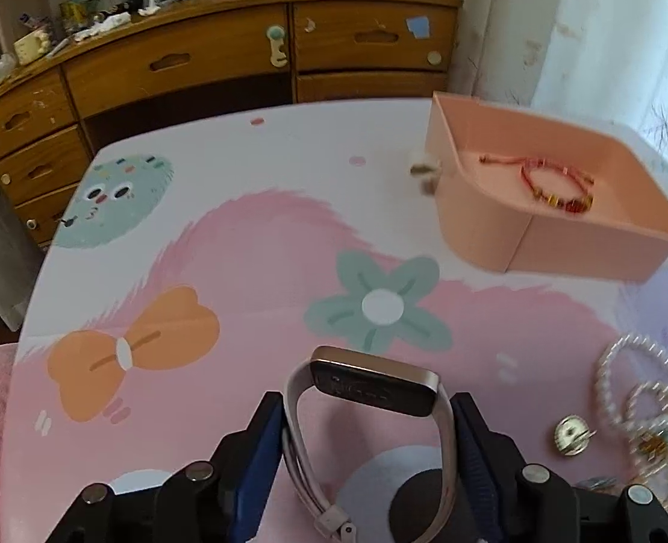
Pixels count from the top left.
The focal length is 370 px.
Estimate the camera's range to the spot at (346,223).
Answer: About 22.5 cm.
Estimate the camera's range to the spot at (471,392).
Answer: About 15.4 cm.
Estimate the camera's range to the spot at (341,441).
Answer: About 14.3 cm.
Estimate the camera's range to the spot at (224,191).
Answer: About 25.1 cm.
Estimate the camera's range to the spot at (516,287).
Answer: About 19.2 cm.
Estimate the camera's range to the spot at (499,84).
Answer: About 56.2 cm.
